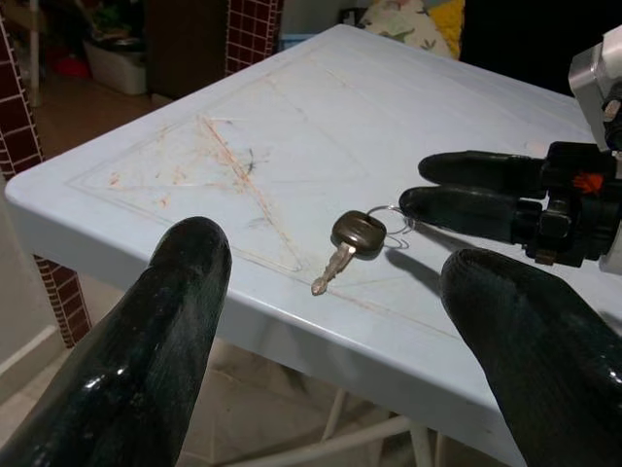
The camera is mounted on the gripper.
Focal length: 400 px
[request] Which of the keys at x=352, y=238 and the spot at x=372, y=140 is the camera farther from?
[reply] Looks like the spot at x=372, y=140.
[request] What depth would a depth sensor at the camera report for the spot at x=372, y=353? Roughly is fine.
[reply] Its depth is about 201 mm.
[request] What is the Euclidean distance between the spot at x=181, y=442 and the keys at x=352, y=238? Roughly is fine.
[reply] ~192 mm
[request] From the camera's point of view, is the spot at x=224, y=376 or the spot at x=405, y=200 farther away?
[reply] The spot at x=224, y=376 is further.
[request] Estimate how far from the lens the spot at x=181, y=442 is. Roughly is fine.
[reply] About 71 mm from the camera.
[request] Estimate depth: the spot at x=148, y=218. Roughly is fine.
[reply] It's 245 mm away.
[request] More than 2000 mm between the camera and the spot at x=244, y=439? (Y/N)
[reply] N
